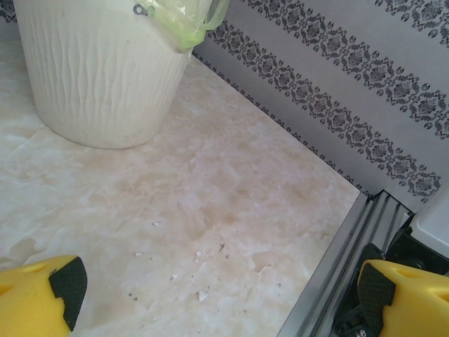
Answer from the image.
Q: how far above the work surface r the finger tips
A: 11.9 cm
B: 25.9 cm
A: B: 25.9 cm
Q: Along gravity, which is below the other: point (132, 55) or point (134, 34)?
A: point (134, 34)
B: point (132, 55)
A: B: point (132, 55)
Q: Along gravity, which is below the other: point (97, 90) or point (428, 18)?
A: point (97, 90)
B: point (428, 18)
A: A: point (97, 90)
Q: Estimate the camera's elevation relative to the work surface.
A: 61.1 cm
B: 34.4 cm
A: B: 34.4 cm
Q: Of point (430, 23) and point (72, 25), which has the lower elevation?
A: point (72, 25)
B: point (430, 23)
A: A: point (72, 25)
